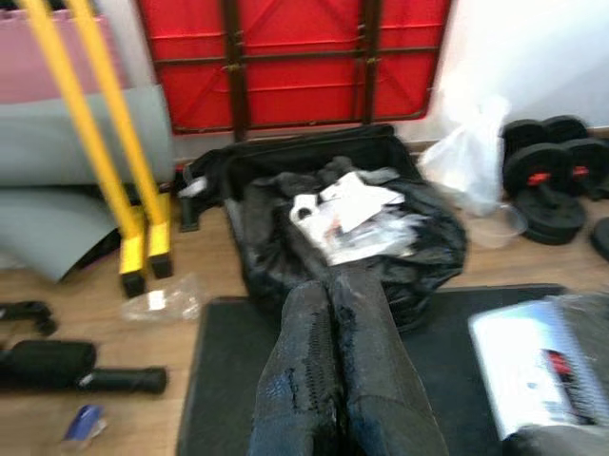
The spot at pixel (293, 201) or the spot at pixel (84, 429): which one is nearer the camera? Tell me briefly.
The spot at pixel (84, 429), by the look of it.

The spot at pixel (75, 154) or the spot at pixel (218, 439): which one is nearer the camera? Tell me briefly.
The spot at pixel (218, 439), by the look of it.

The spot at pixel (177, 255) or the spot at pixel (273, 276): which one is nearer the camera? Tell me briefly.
The spot at pixel (273, 276), by the look of it.

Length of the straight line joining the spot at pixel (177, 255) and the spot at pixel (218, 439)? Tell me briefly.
approx 539 mm

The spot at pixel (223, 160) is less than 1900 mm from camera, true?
yes

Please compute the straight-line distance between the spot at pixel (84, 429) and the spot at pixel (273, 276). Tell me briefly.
roughly 471 mm

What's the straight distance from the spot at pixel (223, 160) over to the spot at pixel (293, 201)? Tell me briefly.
203 mm or so.

